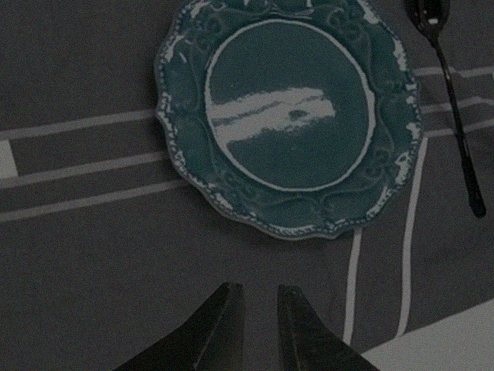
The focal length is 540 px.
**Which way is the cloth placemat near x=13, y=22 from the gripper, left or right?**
Left.

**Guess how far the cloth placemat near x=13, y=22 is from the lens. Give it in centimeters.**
34 cm.

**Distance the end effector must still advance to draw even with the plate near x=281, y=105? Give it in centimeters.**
24 cm.

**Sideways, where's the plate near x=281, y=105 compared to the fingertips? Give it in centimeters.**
1 cm right.

